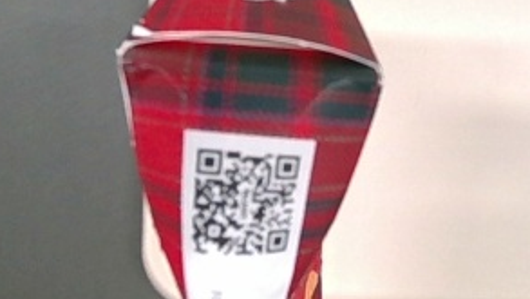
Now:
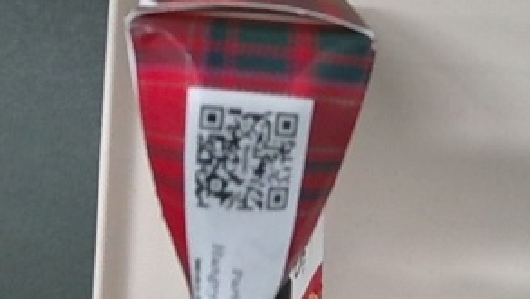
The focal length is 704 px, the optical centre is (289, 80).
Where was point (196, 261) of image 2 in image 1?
moved
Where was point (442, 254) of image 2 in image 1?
hidden
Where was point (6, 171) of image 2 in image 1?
out of view
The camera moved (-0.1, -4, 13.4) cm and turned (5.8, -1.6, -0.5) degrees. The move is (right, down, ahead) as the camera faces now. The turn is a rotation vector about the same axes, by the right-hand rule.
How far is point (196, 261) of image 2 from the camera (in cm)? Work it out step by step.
Same point in image 1: it moved, so can't triangulate
Depth by eye ~ 11.3 cm
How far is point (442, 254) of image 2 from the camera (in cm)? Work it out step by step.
Same point in image 1: hidden, so can't triangulate
Depth by eye ~ 24.7 cm
